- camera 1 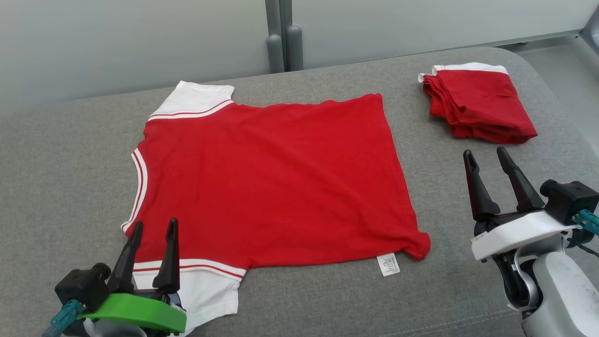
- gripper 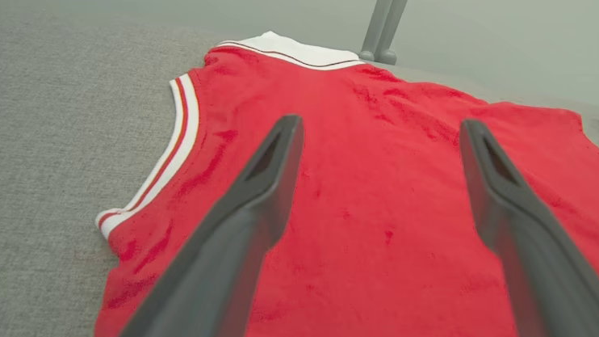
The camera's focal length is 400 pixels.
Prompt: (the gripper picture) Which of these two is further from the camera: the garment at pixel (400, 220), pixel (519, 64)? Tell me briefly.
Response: Pixel (519, 64) is deeper.

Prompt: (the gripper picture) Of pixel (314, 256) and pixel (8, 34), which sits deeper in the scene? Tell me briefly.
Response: That's pixel (8, 34).

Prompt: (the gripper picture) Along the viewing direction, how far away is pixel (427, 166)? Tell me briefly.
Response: That's 0.291 m.

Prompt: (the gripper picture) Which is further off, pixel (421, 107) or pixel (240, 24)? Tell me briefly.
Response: Pixel (240, 24) is farther.

